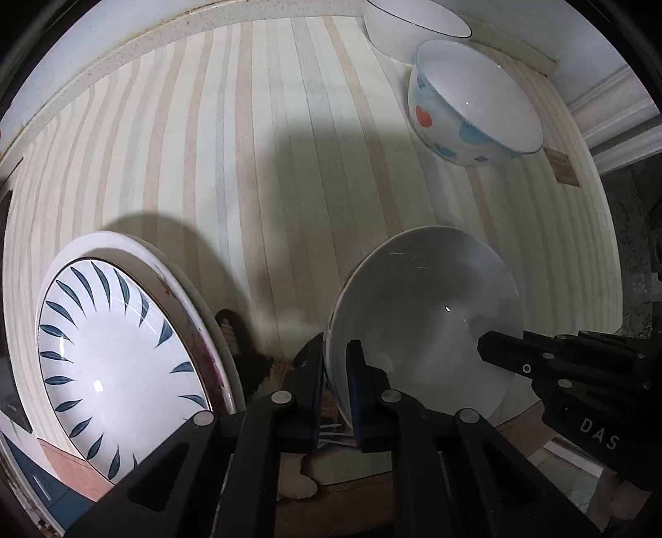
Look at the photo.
Input: I want to know how far point (339, 166) is from the camera.
Output: Close to 16.5 cm.
Input: I want to know how far point (457, 278) is from the camera.
Output: Close to 14.0 cm.
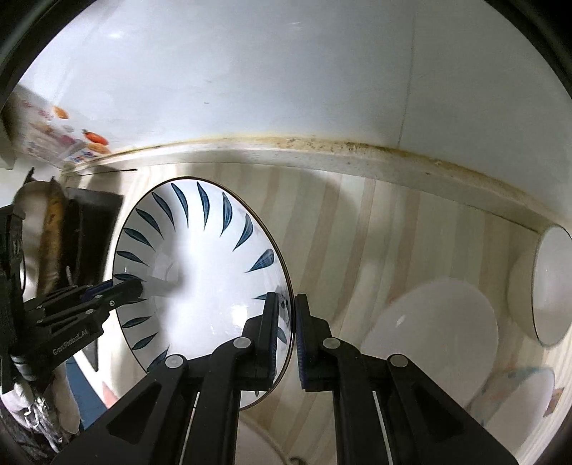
Input: I want to know how far point (430, 231) is from the camera.
Output: Close to 17.0 cm.
Input: I want to know how far point (402, 251) is from the camera.
Output: Close to 17.6 cm.
